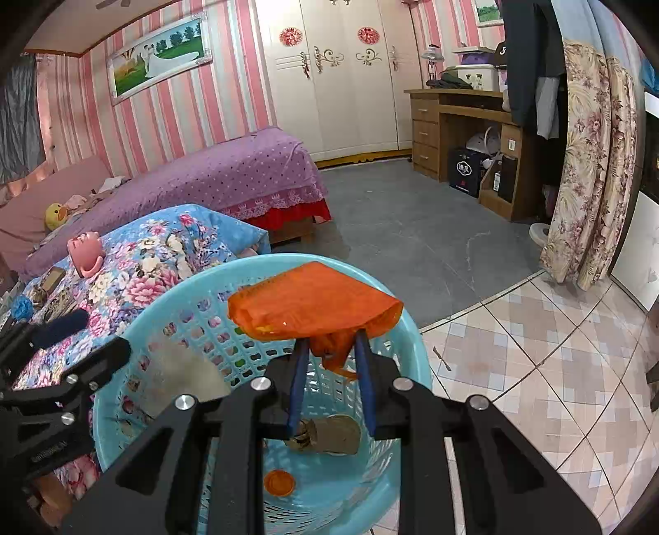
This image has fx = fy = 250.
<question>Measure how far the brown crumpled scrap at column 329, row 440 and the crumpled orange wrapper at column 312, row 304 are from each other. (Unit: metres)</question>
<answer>0.246</answer>
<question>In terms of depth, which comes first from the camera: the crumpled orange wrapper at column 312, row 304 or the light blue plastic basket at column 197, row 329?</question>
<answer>crumpled orange wrapper</answer>
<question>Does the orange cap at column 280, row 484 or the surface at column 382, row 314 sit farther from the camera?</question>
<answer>orange cap at column 280, row 484</answer>
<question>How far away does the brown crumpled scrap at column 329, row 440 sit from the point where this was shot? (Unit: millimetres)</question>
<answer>267</answer>
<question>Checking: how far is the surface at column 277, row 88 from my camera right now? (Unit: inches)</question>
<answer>70.9</answer>
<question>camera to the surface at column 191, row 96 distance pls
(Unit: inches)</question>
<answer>78.9</answer>
